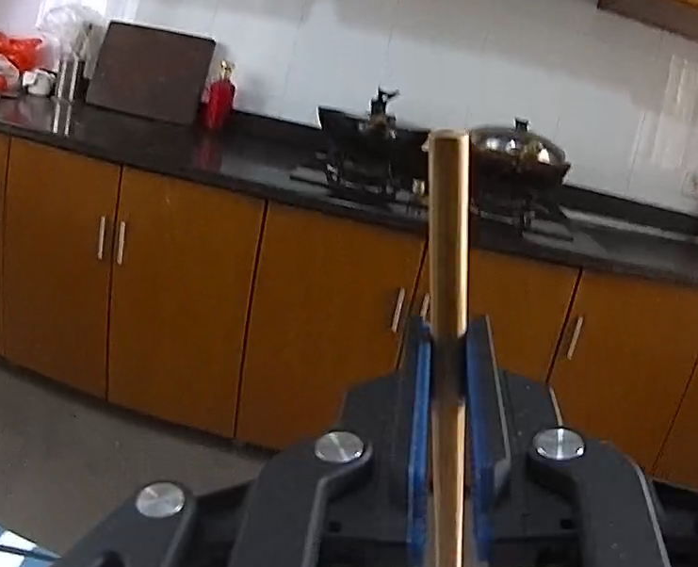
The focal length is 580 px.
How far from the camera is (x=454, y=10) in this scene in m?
1.666

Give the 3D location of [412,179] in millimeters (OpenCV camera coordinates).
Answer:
(170, -282, 1548)

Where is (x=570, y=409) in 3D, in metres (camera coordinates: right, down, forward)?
(0.562, 0.343, 1.412)

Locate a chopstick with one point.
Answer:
[449, 293]

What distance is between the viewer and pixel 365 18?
170.1 centimetres

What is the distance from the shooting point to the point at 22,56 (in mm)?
1731

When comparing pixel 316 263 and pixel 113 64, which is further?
pixel 113 64

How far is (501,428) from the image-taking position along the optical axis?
0.082 m

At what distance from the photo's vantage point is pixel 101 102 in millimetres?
1762

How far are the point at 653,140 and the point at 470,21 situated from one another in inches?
29.41

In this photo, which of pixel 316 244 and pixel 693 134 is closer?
pixel 316 244

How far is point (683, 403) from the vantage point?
1383 millimetres

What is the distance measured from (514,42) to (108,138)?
126.3cm

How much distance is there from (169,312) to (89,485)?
49.3 centimetres

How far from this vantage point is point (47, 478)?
1.237m

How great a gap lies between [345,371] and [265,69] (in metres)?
1.004

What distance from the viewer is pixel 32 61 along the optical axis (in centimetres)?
174.8

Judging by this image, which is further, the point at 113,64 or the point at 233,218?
the point at 113,64
